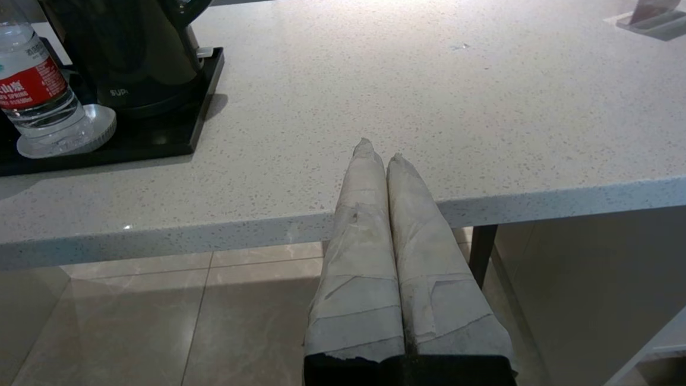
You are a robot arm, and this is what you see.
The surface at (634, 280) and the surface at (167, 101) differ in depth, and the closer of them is the surface at (167, 101).
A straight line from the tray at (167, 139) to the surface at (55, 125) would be 10.3 cm long.
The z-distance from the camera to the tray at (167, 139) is 42.1 cm.
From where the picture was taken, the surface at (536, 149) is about 35.5 cm away.
